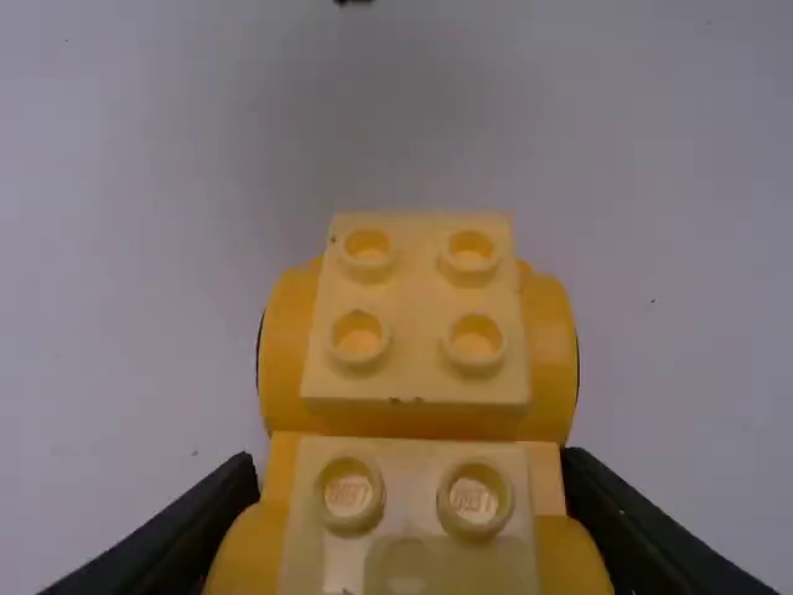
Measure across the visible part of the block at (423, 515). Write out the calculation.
Actual size: about 3.0 cm
Edge pixels: (289, 515), (533, 515)
Apparent size = 533 - 289 = 244 px
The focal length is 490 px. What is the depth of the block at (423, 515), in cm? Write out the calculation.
Depth = focal length * actual size / apparent size = 490 * 3.0 / 244 = 6.0 cm
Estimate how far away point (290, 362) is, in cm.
7.6
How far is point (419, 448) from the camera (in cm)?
6.4
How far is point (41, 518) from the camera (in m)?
0.097
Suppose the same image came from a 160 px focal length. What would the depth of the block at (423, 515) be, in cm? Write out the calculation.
Depth = focal length * actual size / apparent size = 160 * 3.0 / 244 = 2.0 cm
